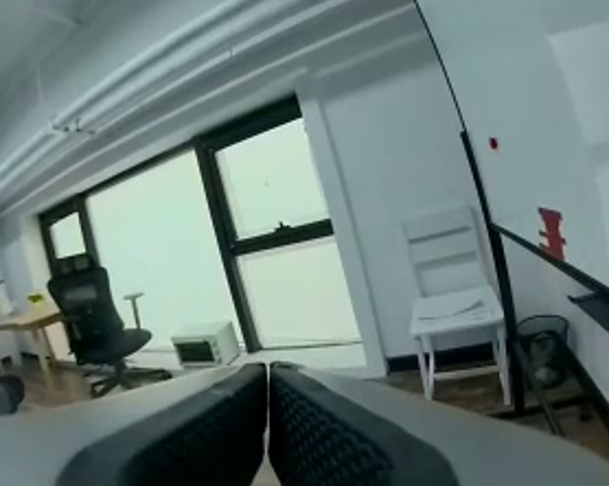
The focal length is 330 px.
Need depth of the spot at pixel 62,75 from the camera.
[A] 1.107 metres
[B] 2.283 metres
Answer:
B
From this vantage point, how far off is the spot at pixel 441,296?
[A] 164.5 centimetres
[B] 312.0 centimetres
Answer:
A
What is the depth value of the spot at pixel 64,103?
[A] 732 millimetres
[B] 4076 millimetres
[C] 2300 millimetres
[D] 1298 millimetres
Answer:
C
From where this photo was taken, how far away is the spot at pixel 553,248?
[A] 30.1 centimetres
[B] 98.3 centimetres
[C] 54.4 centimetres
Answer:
C
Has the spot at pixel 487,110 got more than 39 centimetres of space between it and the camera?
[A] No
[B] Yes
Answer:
B
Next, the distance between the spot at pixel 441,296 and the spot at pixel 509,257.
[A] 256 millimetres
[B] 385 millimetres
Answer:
B
